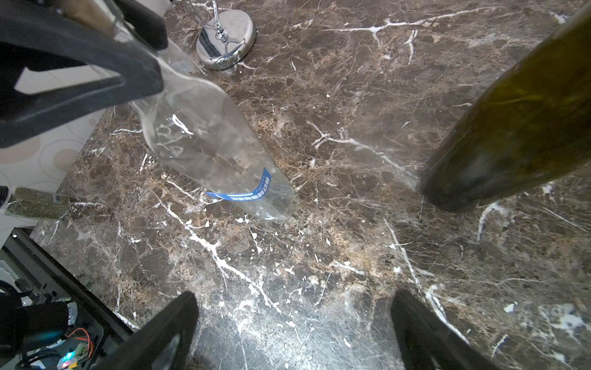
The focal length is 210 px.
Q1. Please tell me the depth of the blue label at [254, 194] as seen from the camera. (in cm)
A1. 18.9 cm

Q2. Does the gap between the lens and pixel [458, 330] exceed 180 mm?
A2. Yes

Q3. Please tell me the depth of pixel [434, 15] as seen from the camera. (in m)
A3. 0.357 m

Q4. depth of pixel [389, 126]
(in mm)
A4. 320 mm

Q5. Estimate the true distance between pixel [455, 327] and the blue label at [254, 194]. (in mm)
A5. 262 mm

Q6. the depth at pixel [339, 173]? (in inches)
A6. 12.6 in

